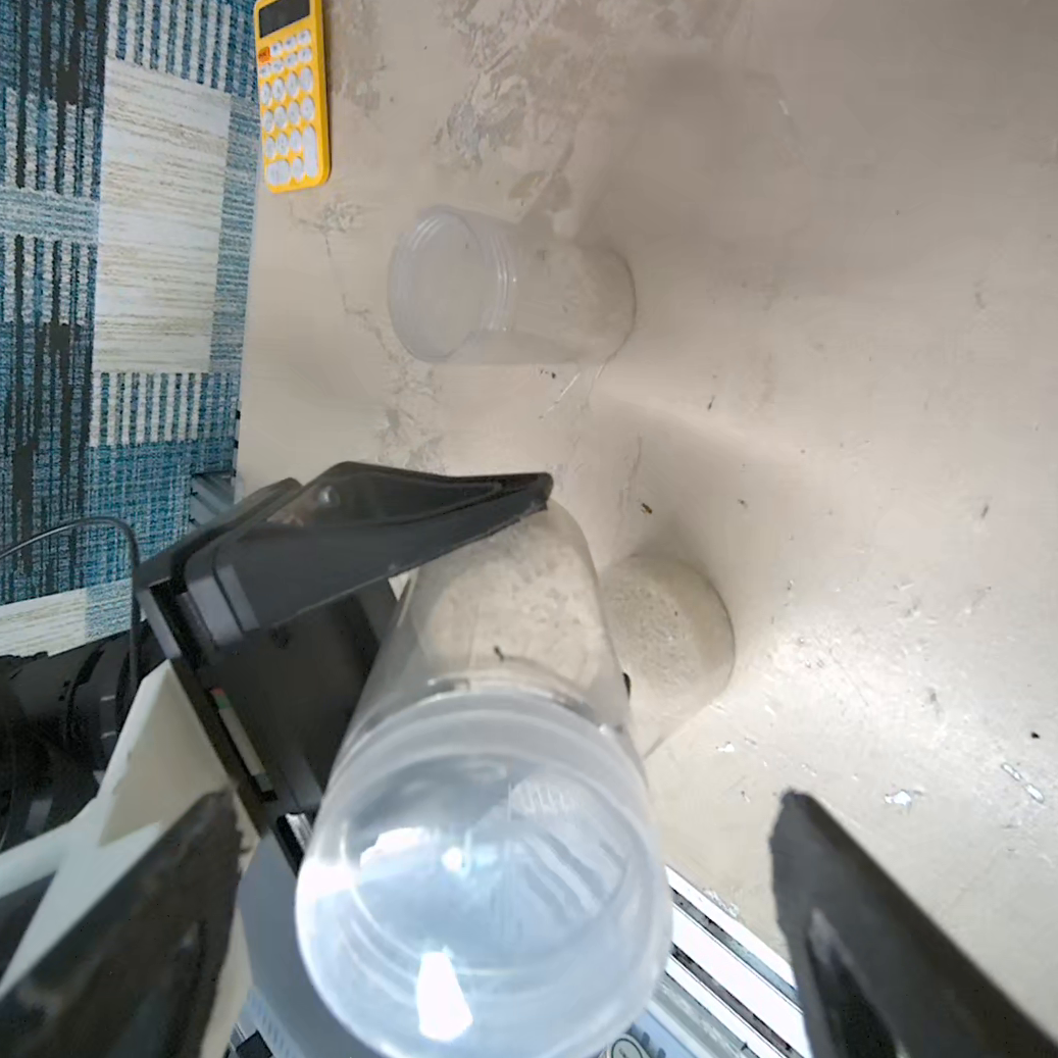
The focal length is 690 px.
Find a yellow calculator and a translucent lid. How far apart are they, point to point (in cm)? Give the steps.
Yellow calculator: at (296, 159), depth: about 55.5 cm
Translucent lid: at (487, 916), depth: about 10.0 cm
Gap across the image: about 32.7 cm
Depth gap = 55.5 - 10.0 = 45.5 cm
Straight-line distance = sqrt(gap across the image^2 + depth gap^2) = sqrt(32.7^2 + 45.5^2) = 56.0 cm
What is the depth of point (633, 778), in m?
0.105
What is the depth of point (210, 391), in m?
0.734
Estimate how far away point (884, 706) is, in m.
0.311
